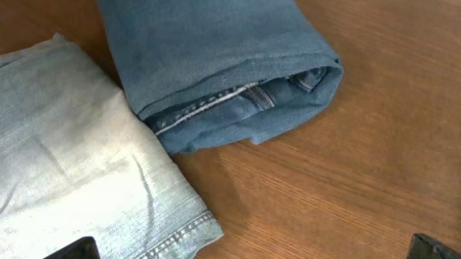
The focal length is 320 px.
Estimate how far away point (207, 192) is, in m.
0.29
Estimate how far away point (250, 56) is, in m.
0.27
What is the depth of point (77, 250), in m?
0.08
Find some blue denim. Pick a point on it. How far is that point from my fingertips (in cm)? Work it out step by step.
Where the fingertips would meet: at (252, 252), depth ≈ 9.5 cm
Blue denim: at (228, 63), depth ≈ 26.8 cm
Forward = object depth - fingertip depth = 26.8 - 9.5 = 17.3 cm
Right of the fingertips ≈ -2.2 cm
Down from the fingertips ≈ -9.9 cm
Distance = √(forward² + right² + down²) = √(17.3² + (-2.2)² + (-9.9)²) = 20.1 cm
